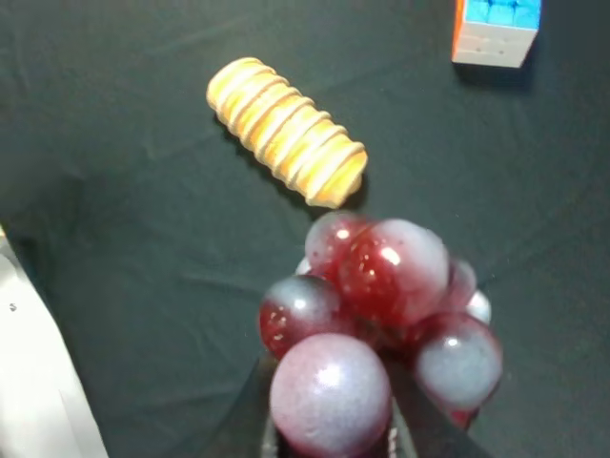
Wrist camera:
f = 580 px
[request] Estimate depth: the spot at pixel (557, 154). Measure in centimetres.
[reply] 45.4 cm
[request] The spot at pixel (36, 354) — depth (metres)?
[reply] 0.441 m
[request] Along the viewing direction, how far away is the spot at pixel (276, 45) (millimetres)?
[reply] 479 mm
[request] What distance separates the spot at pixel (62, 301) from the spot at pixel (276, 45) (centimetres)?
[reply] 26.6 cm
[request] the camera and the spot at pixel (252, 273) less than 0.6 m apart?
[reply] Yep
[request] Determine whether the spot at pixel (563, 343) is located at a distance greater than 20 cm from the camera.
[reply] Yep
